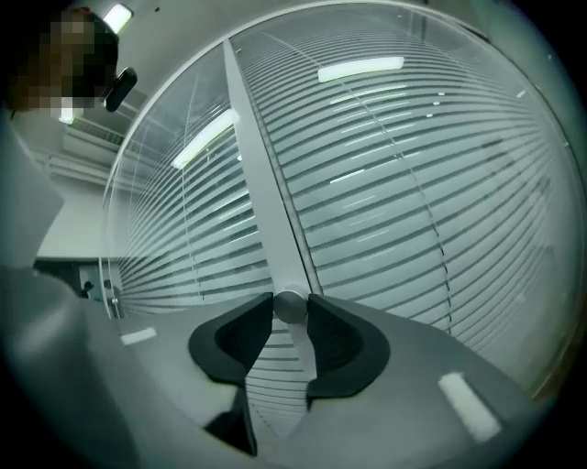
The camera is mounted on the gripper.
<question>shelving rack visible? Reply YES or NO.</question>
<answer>NO.</answer>
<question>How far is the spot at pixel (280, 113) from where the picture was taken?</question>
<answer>Approximately 6.9 inches.</answer>
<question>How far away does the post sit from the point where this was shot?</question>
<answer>Approximately 5.6 inches.</answer>
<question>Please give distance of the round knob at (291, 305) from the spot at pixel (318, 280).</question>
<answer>Approximately 2.0 inches.</answer>
